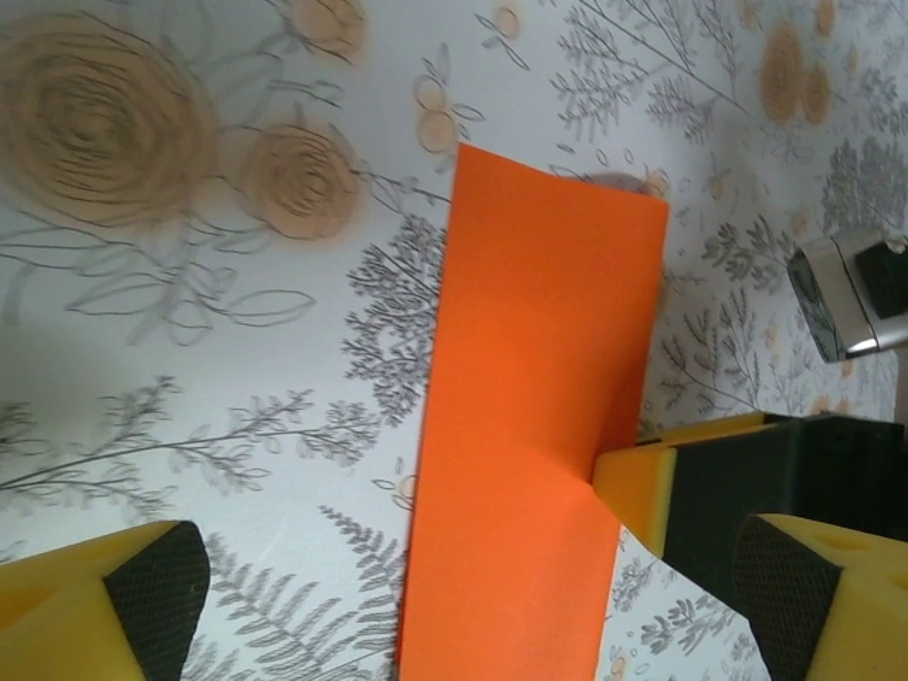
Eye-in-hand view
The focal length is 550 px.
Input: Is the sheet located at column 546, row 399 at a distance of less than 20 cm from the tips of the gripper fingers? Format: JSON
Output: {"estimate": true}
